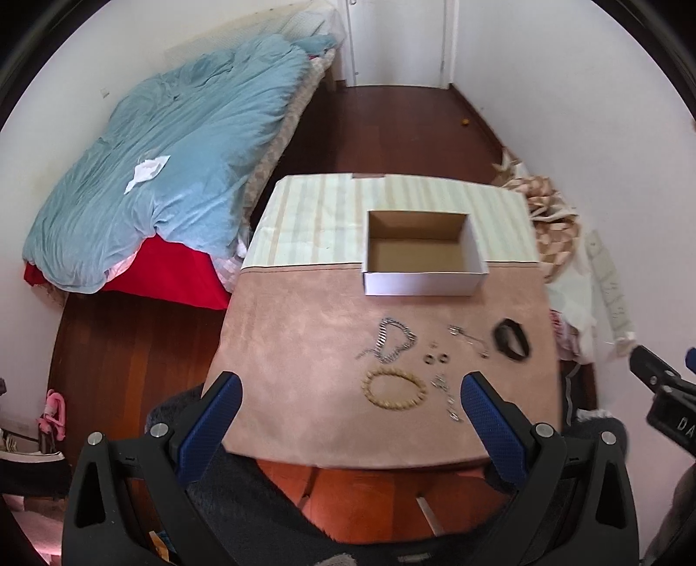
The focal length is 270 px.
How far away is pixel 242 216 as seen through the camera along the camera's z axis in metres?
0.577

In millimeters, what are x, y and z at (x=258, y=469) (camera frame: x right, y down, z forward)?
(-132, 252, 309)

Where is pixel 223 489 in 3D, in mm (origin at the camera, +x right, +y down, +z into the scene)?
(-168, 258, 256)

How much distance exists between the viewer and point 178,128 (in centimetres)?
61.1

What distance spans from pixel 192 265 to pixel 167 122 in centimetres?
73.3

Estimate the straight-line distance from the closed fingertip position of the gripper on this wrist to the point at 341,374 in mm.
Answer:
253

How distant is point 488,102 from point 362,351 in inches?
72.30

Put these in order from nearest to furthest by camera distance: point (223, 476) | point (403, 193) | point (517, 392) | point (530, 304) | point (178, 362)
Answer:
point (223, 476) < point (517, 392) < point (530, 304) < point (403, 193) < point (178, 362)

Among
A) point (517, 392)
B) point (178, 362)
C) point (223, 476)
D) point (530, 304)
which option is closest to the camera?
point (223, 476)

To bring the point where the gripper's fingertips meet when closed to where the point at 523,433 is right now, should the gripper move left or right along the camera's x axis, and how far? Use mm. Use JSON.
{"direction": "right", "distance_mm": 56}

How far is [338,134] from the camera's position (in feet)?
4.750

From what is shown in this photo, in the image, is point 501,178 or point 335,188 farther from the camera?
point 501,178

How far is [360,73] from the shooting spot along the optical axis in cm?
176.7

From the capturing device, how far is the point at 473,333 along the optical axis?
1.250 ft

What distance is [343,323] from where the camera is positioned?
0.407 meters

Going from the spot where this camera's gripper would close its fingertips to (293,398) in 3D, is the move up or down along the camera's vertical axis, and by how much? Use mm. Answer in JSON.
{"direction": "down", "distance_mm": 114}

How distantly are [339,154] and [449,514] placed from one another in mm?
1676

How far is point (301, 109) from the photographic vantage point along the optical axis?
0.857 meters

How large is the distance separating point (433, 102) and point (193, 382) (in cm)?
240.0

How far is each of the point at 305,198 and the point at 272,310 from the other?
262 millimetres

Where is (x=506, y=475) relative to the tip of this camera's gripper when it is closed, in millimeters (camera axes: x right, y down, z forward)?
(53, 26, -67)

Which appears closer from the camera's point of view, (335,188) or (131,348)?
(335,188)

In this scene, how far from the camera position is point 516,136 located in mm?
1040

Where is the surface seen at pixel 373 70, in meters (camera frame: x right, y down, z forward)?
(0.210, -1.992, 1.734)

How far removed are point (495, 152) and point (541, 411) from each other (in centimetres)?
158.4

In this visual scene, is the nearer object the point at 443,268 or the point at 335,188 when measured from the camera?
the point at 443,268

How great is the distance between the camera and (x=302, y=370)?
0.378 metres
